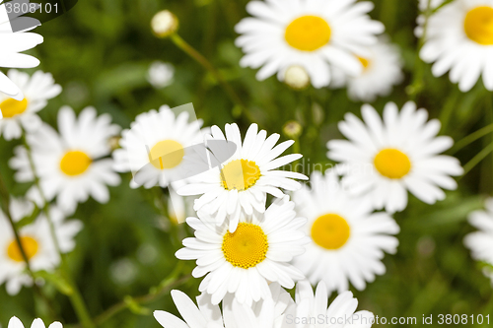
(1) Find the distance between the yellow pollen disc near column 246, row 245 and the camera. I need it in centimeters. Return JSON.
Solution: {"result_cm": 22}
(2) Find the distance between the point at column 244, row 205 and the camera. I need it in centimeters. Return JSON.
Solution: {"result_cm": 21}
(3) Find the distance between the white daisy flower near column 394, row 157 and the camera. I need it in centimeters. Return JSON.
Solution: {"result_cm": 31}
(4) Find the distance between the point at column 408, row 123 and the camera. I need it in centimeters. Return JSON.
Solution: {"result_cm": 31}
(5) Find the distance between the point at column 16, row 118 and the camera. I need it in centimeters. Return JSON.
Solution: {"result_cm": 27}
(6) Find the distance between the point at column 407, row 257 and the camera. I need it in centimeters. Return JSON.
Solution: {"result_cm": 36}
